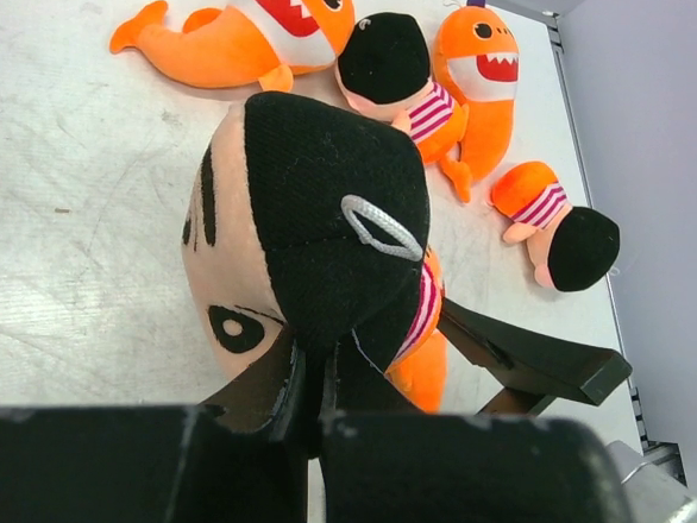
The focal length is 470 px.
Seen from the camera, of the point at (531, 193) and the point at (663, 224) the further one is the point at (663, 224).
Of the point at (183, 200) and the point at (429, 17), the camera is farther from the point at (429, 17).
Of the point at (112, 378) and the point at (496, 260), the one nearer the lens is the point at (112, 378).
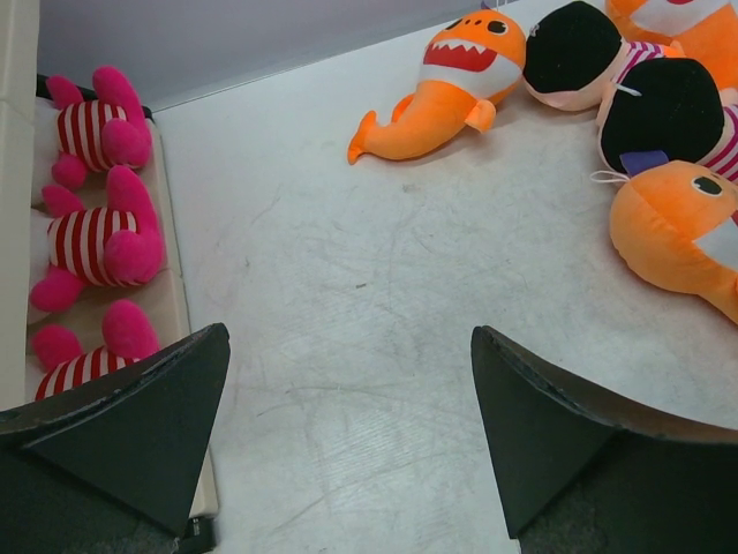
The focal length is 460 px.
Seen from the camera, of the point at (707, 102) and the point at (215, 404) the further one is the point at (707, 102).
Of the point at (400, 115) and the point at (346, 321), the camera is farther from the point at (400, 115).
Of the point at (132, 429) and the point at (690, 299), the one nearer the lens is the point at (132, 429).
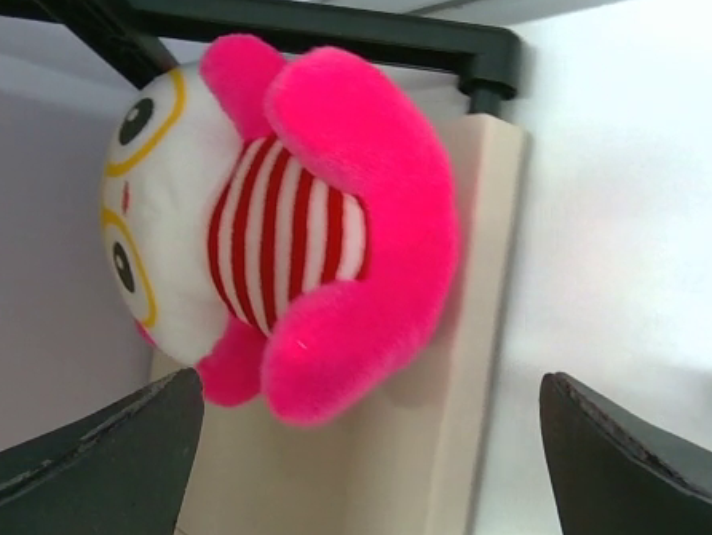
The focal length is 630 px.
Seen from the camera, of the point at (288, 455) and the point at (251, 232) the further one is the point at (288, 455).
Of the point at (636, 75) and the point at (320, 451), the camera is farther from the point at (320, 451).
Of the point at (495, 384) and the point at (26, 417), the one nearer the lens is the point at (495, 384).
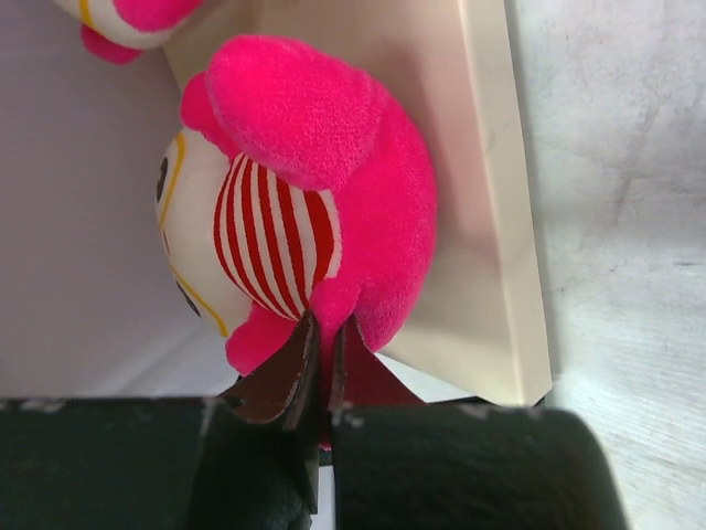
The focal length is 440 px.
Seen from the camera, of the point at (70, 242) and the point at (213, 207) the further one is the point at (70, 242).
Of the point at (573, 343) and the point at (441, 491), the camera is farther from the point at (573, 343).
Of the point at (619, 420) and the point at (511, 203), the one nearer the lens is the point at (511, 203).
